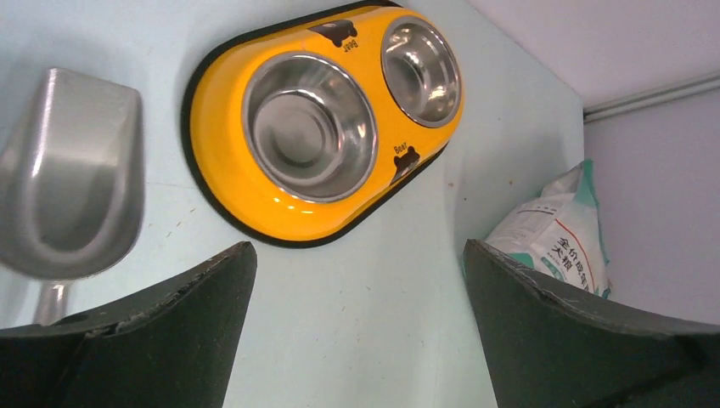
Q1. Is the yellow twin-bowl feeder at a distance of less than 56 cm from the tips of the gripper fingers? Format: JSON
A1. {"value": true}

Q2. How far must the end effector move forward until its tips are level with the grey metal scoop @ <70, 157>? Give it in cm. Format: JSON
A2. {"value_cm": 10.8}

Q3. Does the grey metal scoop @ <70, 157> appear on the right-hand side relative to the gripper? Format: JSON
A3. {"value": false}

